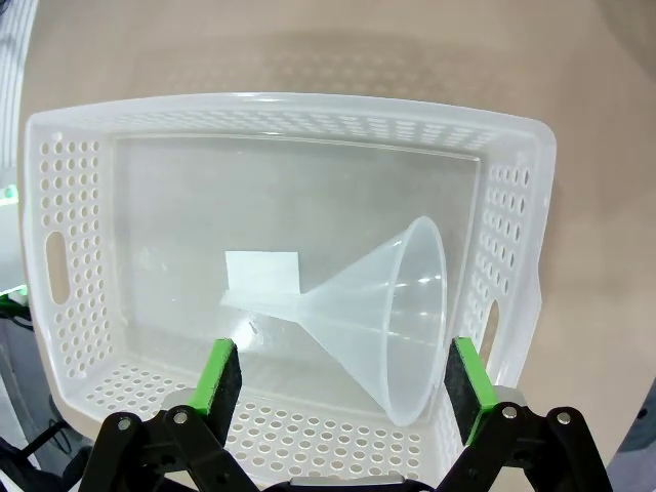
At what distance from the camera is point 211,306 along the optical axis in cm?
25.6

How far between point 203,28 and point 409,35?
0.448 ft

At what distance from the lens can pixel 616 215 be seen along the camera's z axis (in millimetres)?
185

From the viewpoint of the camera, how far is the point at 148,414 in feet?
0.750

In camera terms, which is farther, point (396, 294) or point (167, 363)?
point (167, 363)

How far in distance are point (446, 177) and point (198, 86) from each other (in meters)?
0.170

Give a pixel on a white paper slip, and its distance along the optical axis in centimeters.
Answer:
[262,275], 24.1 centimeters

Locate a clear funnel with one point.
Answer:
[380, 306]

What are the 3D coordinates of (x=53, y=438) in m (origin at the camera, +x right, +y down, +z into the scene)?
(-1.821, 1.227, 1.733)

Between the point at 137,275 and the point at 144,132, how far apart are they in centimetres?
11.0

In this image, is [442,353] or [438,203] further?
[442,353]

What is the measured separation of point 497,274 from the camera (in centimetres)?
17.0

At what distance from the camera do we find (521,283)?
14.2 centimetres

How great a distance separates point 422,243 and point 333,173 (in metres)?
0.067

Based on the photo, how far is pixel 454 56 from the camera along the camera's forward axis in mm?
187

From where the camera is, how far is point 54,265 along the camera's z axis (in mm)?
286

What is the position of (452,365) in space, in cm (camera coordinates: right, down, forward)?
(4.6, 4.3, 13.0)

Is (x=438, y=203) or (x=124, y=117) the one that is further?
(x=438, y=203)

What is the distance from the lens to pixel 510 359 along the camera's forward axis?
148mm
